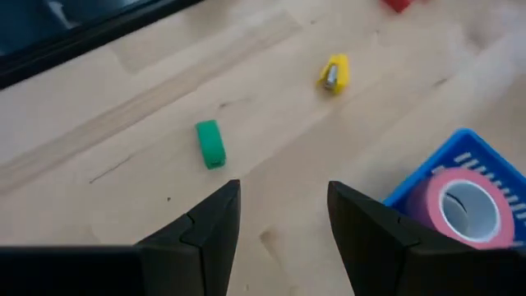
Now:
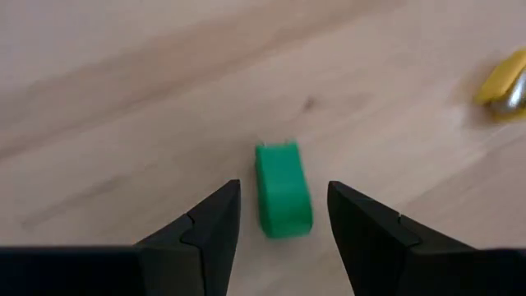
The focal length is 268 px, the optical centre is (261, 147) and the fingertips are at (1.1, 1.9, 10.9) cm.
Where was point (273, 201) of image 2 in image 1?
[206, 152]
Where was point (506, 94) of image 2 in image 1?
[326, 78]
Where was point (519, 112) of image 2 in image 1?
[336, 87]
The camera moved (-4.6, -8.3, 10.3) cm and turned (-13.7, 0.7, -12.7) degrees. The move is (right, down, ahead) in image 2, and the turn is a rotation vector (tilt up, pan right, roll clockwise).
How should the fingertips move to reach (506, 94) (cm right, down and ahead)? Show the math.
Same point in image 1: (326, 78)
Lens distortion: small
With the camera's turn undone = (326, 78) rotated by (13.7, -0.7, 12.7) degrees = (350, 23)
Shift in x = 350 - 506 = -156 px
Pixels from centre = 350 - 261 = 89 px
Depth = (focal length × move right - pixels from centre × move ahead) / shift = (268 × (-4.6) - 89 × 10.3) / (-156) = (-1232.8 - 916.7) / (-156) = -2149.5 / (-156) = 13.8 cm
Right of the camera ≈ 12.8 cm
Down from the camera ≈ -2.8 cm
Offset = (right, down, depth) - fingertips = (12.8, -2.8, 13.8) - (1.1, 1.9, 10.9) = (11.7, -4.7, 2.9) cm
Is that point where the fingertips would close? no
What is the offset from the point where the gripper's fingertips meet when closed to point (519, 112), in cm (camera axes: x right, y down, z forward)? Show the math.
Same point in image 1: (336, 87)
Lens distortion: small
With the camera's turn undone = (336, 87) rotated by (13.7, -0.7, 12.7) degrees = (358, 35)
Shift in x = 358 - 519 = -161 px
Pixels from centre = 358 - 261 = 97 px
Depth = (focal length × move right - pixels from centre × move ahead) / shift = (268 × (-4.6) - 97 × 10.3) / (-161) = (-1232.8 - 999.1) / (-161) = -2231.9 / (-161) = 13.9 cm
Right of the camera = (x - centre x) × depth / focal length = (519 - 261) × 13.9 / 268 = 13.4 cm
Down from the camera = (y - centre y) × depth / focal length = (112 - 147) × 13.9 / 268 = -1.8 cm
Offset = (right, down, depth) - fingertips = (13.4, -1.8, 13.9) - (1.1, 1.9, 10.9) = (12.3, -3.7, 3.0) cm
Is that point where the fingertips would close? no
